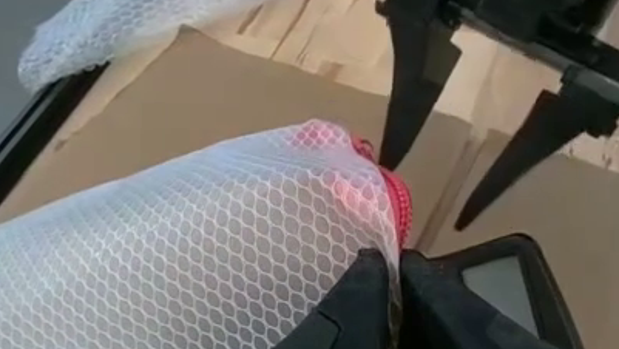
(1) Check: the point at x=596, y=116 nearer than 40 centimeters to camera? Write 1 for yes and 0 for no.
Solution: 1
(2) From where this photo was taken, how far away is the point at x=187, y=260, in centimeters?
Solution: Close to 13 centimeters.
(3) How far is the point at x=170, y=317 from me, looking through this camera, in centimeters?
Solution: Maybe 13 centimeters.
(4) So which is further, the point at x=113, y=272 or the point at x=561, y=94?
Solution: My answer is the point at x=561, y=94.
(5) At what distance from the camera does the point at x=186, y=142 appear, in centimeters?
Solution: Approximately 37 centimeters.
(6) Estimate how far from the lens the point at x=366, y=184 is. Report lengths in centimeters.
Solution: Approximately 12 centimeters.
